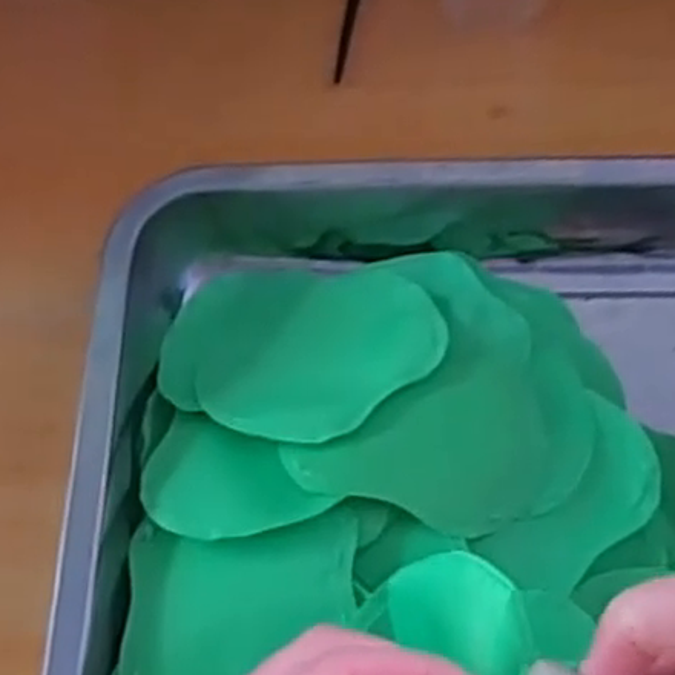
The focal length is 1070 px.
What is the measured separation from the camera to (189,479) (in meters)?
0.362

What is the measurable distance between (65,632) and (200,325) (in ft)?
0.441

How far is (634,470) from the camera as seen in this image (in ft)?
1.186

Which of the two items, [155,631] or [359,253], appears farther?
[359,253]

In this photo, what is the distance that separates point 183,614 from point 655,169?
243 millimetres

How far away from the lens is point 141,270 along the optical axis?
16.14 inches

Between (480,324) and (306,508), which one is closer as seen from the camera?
(306,508)

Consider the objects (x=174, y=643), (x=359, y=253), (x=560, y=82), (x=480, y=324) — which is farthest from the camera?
(x=560, y=82)

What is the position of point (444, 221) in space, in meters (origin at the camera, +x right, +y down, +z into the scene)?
(0.043, -0.047, 0.437)

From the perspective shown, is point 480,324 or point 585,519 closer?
point 585,519

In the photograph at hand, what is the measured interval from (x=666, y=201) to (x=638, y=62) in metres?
0.106

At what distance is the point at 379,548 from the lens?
1.117 feet

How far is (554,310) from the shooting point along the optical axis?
0.419 meters

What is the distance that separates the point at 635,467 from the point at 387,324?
101 millimetres

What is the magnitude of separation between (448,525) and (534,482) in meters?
0.035

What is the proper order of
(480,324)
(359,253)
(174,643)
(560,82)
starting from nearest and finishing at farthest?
1. (174,643)
2. (480,324)
3. (359,253)
4. (560,82)

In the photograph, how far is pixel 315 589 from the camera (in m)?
0.336

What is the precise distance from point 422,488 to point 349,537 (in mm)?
29

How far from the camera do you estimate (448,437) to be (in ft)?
1.187

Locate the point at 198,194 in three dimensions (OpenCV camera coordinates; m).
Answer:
(-0.054, -0.055, 0.415)

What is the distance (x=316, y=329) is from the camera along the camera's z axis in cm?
40.1

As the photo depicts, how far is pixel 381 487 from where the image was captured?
346mm

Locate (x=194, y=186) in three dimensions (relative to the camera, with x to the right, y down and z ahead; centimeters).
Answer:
(-5.5, -5.8, 41.5)
